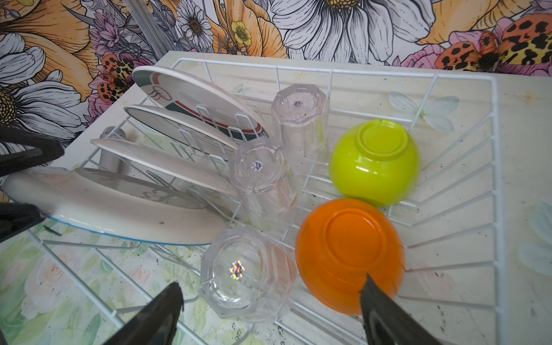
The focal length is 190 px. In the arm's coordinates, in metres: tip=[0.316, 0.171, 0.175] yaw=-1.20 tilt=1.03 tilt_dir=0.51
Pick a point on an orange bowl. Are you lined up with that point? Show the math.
Orange bowl: at (348, 245)
Spot straight below the gripper: (299, 303)
Offset right in the image ≈ 0.055 m
Offset up in the image ≈ 0.042 m
Image right, in the arm's axes = (cos(yaw), sin(yaw)) = (cos(-1.20), sin(-1.20)) = (0.362, -0.932)
Image up, in the arm's axes = (-sin(yaw), cos(yaw)) = (0.932, 0.362)
Move = offset right * image right + offset up * image up = 0.055 * (0.362, -0.932) + 0.042 * (0.932, 0.362) = (0.059, -0.036) m
Target = tip + move = (0.316, 0.171) + (0.059, -0.036) = (0.375, 0.135) m
Distance to move = sqrt(0.059^2 + (-0.036)^2) = 0.069 m
Lined up (within 0.02 m)? 0.069 >= 0.02, so no
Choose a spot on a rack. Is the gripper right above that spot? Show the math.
Rack: at (441, 224)
Spot straight below the gripper: (299, 303)
Offset right in the image ≈ 0.182 m
Offset up in the image ≈ 0.077 m
Image right, in the arm's axes = (cos(yaw), sin(yaw)) = (cos(-1.20), sin(-1.20)) = (0.362, -0.932)
Image up, in the arm's axes = (-sin(yaw), cos(yaw)) = (0.932, 0.362)
Move = offset right * image right + offset up * image up = 0.182 * (0.362, -0.932) + 0.077 * (0.932, 0.362) = (0.138, -0.142) m
Target = tip + move = (0.316, 0.171) + (0.138, -0.142) = (0.454, 0.029) m
Distance to move = sqrt(0.138^2 + (-0.142)^2) = 0.198 m
Lined up (within 0.02 m)? 0.198 >= 0.02, so no
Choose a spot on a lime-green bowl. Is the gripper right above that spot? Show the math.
Lime-green bowl: at (374, 161)
Spot straight below the gripper: (299, 303)
Offset right in the image ≈ 0.102 m
Offset up in the image ≈ 0.127 m
Image right, in the arm's axes = (cos(yaw), sin(yaw)) = (cos(-1.20), sin(-1.20)) = (0.362, -0.932)
Image up, in the arm's axes = (-sin(yaw), cos(yaw)) = (0.932, 0.362)
Move = offset right * image right + offset up * image up = 0.102 * (0.362, -0.932) + 0.127 * (0.932, 0.362) = (0.155, -0.049) m
Target = tip + move = (0.316, 0.171) + (0.155, -0.049) = (0.471, 0.122) m
Distance to move = sqrt(0.155^2 + (-0.049)^2) = 0.163 m
Lined up (within 0.02 m)? 0.163 >= 0.02, so no
